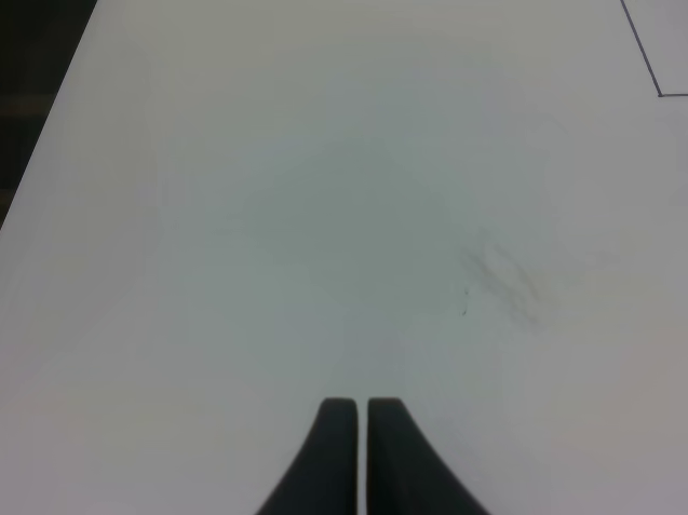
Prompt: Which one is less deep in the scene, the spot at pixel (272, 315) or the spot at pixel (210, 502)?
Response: That's the spot at pixel (210, 502).

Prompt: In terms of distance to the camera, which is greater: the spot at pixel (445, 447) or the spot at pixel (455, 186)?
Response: The spot at pixel (455, 186), it's more distant.

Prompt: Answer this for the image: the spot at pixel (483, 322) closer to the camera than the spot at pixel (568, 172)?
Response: yes

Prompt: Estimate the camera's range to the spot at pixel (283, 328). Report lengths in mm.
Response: Roughly 402 mm from the viewpoint.

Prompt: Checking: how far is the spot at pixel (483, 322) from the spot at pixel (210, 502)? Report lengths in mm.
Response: They're about 185 mm apart.

